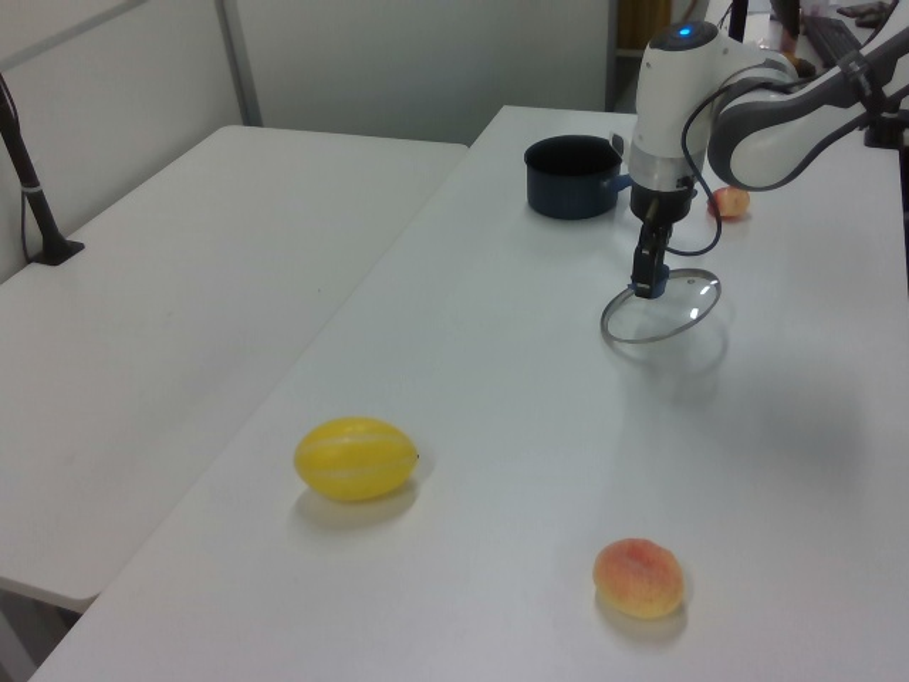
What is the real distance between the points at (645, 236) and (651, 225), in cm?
1.7
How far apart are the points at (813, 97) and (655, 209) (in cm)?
24.9
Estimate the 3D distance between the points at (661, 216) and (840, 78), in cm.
27.7
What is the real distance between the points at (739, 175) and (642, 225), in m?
0.219
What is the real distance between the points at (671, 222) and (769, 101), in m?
0.221
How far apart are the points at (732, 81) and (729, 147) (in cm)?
9.7
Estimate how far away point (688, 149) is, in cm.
99.3
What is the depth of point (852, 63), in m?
0.833
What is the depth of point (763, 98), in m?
0.887
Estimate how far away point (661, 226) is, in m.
1.075
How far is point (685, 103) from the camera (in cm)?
94.6
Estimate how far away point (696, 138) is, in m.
0.991
